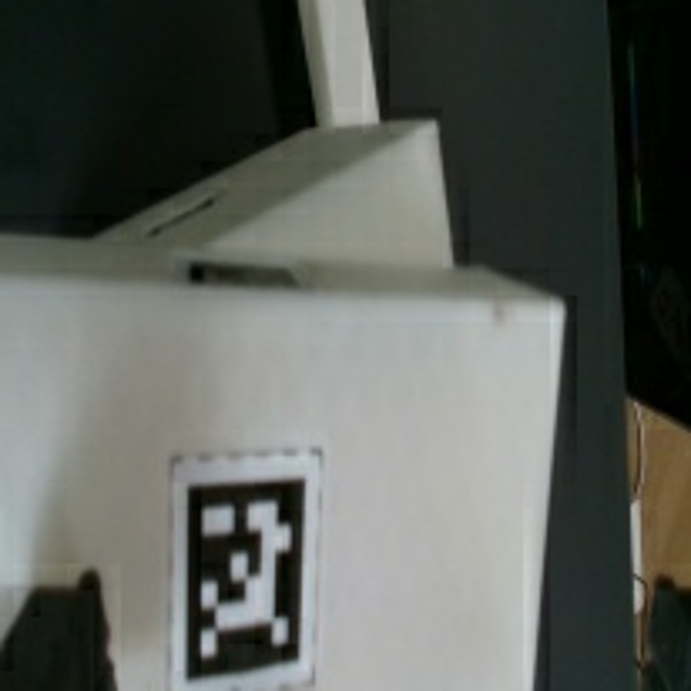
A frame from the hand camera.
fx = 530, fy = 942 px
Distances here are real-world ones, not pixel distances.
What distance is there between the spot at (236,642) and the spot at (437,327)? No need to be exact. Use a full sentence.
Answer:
Between the spot at (236,642) and the spot at (437,327), the distance is 47 mm.
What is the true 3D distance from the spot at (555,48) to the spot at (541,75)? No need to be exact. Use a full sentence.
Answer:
distance from the spot at (555,48) to the spot at (541,75) is roughly 11 mm
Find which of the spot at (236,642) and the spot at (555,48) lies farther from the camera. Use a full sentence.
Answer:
Between the spot at (236,642) and the spot at (555,48), the greater distance from the camera belongs to the spot at (555,48).
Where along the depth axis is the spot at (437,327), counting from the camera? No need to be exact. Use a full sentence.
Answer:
From where the picture was taken, the spot at (437,327) is about 97 mm away.
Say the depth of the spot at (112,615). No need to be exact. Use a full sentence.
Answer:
The distance from the camera to the spot at (112,615) is 85 mm.
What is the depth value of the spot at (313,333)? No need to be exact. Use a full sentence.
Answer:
The camera is separated from the spot at (313,333) by 90 mm.
